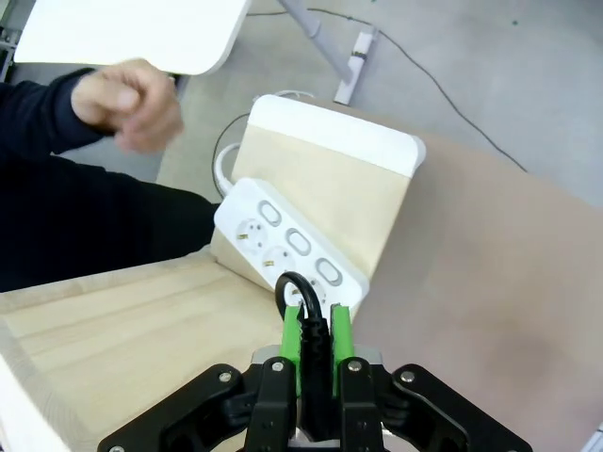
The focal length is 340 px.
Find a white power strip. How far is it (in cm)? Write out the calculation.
Location: (267, 230)
Endpoints: (263, 278), (313, 227)
Size in pixels = √((313 − 263)² + (278 − 227)²) = 71 px
True size ≈ 7.7 cm
Depth = focal length × true size ÷ size in pixels = 340 × 7.7 ÷ 71 = 36.9 cm
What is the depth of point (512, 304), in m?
0.339
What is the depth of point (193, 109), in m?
1.686
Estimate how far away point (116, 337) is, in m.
0.214
